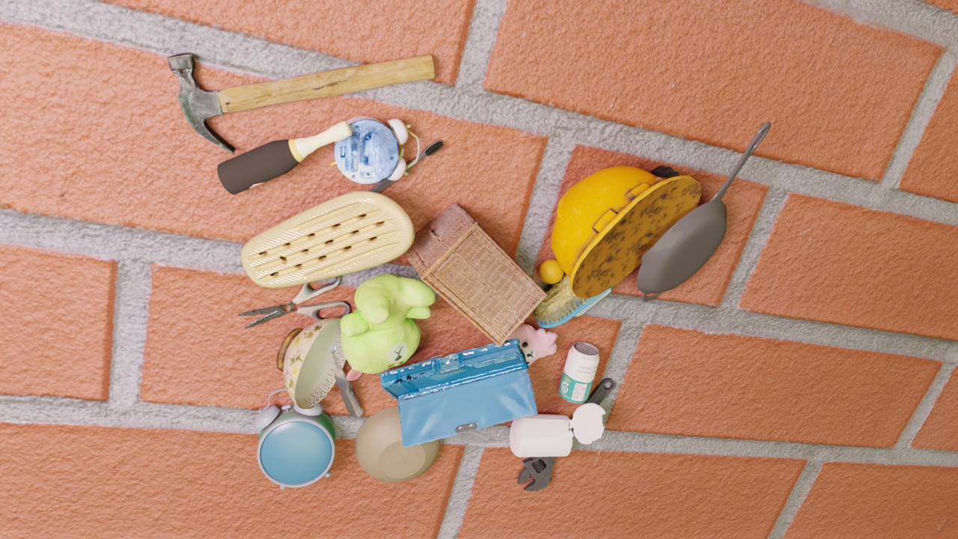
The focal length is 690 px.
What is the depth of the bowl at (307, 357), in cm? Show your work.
Opposite edges: (311, 324), (311, 407)
True size across the view ≈ 12.6 cm
Size in the image = 407 - 324 = 83 px
Distance from the camera = focal length · true size / size in the image = 690 · 12.6 / 83 = 104.7 cm
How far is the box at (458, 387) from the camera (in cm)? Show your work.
Opposite edges: (398, 408), (529, 374)
True size across the view ≈ 21.4 cm
Size in the image = √((529 - 398)² + (408 - 374)²) = 135 px
Distance from the camera = focal length · true size / size in the image = 690 · 21.4 / 135 = 109.4 cm
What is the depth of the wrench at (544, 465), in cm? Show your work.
Opposite edges: (615, 384), (517, 483)
True size across the view ≈ 26.3 cm
Size in the image = √((615 - 517)² + (483 - 384)²) = 139 px
Distance from the camera = focal length · true size / size in the image = 690 · 26.3 / 139 = 130.6 cm
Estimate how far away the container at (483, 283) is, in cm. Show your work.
Opposite edges: (425, 226), (522, 323)
True size across the view ≈ 20.8 cm
Size in the image = √((522 - 425)² + (323 - 226)²) = 137 px
Distance from the camera = focal length · true size / size in the image = 690 · 20.8 / 137 = 104.8 cm
